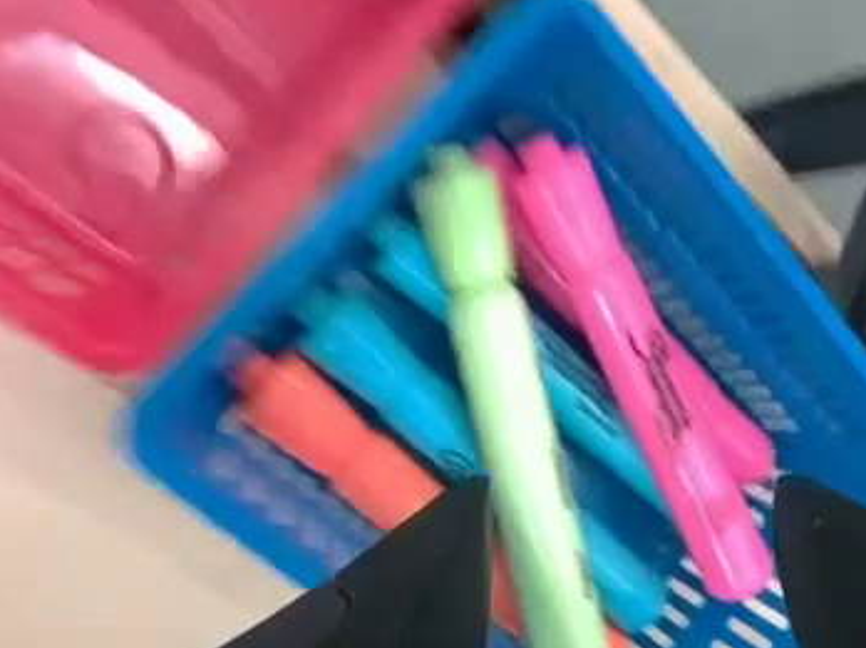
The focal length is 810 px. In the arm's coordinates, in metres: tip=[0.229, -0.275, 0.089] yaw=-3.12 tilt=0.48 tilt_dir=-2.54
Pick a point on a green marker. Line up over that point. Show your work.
Green marker: at (502, 433)
Where the gripper would land: (472, 418)
Error right in the picture ≈ 0.006 m
Error up in the picture ≈ -0.003 m
Picture right, in the arm's axes = (cos(yaw), sin(yaw)) = (cos(-3.12), sin(-3.12)) = (-1.000, -0.022)
Picture up, in the arm's axes = (-sin(yaw), cos(yaw)) = (0.022, -1.000)
Move = error right × picture right + error up × picture up = 0.006 × (-1.000, -0.022) + (-0.003) × (0.022, -1.000) = (-0.006, 0.003) m
Goal = tip + move = (0.229, -0.275) + (-0.006, 0.003) = (0.223, -0.272) m
Distance to move = √((-0.006)² + 0.003²) = 0.007 m
Lined up to begin with (within 0.02 m)? 0.007 < 0.02, so yes
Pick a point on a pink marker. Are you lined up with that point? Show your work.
Pink marker: at (626, 386)
Where the gripper would land: (472, 418)
Error right in the picture ≈ 0.036 m
Error up in the picture ≈ 0.005 m
Picture right, in the arm's axes = (cos(yaw), sin(yaw)) = (cos(-3.12), sin(-3.12)) = (-1.000, -0.022)
Picture up, in the arm's axes = (-sin(yaw), cos(yaw)) = (0.022, -1.000)
Move = error right × picture right + error up × picture up = 0.036 × (-1.000, -0.022) + 0.005 × (0.022, -1.000) = (-0.036, -0.006) m
Goal = tip + move = (0.229, -0.275) + (-0.036, -0.006) = (0.193, -0.281) m
Distance to move = √((-0.036)² + (-0.006)²) = 0.036 m
Lined up (within 0.02 m)? 0.036 ≥ 0.02, so no
